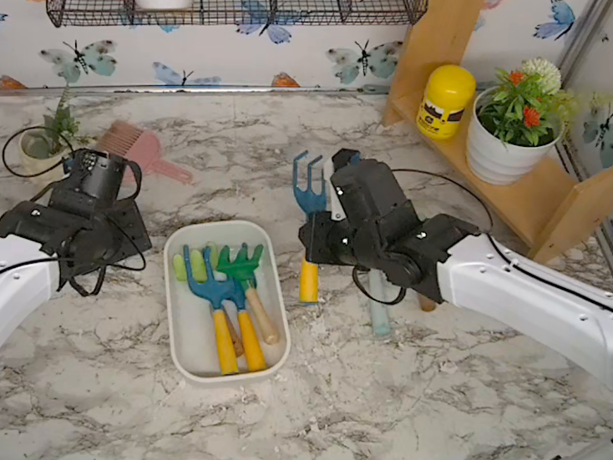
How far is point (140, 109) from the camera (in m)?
1.22
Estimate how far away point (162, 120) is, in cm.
119.3
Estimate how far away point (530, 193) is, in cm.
100.6
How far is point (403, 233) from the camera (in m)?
0.68
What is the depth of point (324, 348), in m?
0.91
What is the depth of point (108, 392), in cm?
87.5
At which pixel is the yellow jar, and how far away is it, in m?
(450, 88), 0.995 m
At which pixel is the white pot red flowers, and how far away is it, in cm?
(516, 119), 88.5 cm
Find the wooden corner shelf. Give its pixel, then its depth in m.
(540, 208), 0.966 m
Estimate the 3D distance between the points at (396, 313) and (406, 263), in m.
0.35
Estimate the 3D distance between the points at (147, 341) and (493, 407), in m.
0.49
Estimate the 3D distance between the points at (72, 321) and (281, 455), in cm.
35.4
